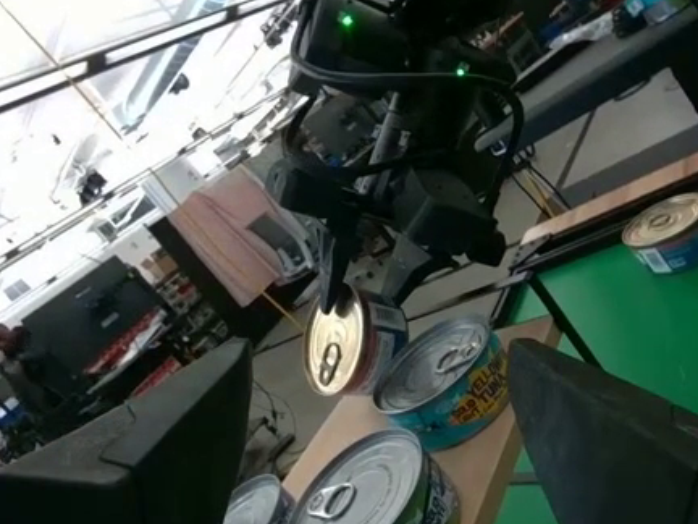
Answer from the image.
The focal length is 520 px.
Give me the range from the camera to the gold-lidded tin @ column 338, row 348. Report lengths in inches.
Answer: 14.6 inches
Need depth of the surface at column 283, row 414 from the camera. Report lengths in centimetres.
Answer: 344.6 centimetres
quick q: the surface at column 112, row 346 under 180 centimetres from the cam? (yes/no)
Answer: No
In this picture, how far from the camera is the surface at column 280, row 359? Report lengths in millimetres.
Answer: 4539 millimetres
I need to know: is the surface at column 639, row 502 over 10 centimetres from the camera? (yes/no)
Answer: No
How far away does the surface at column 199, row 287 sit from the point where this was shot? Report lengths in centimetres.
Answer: 491.7 centimetres
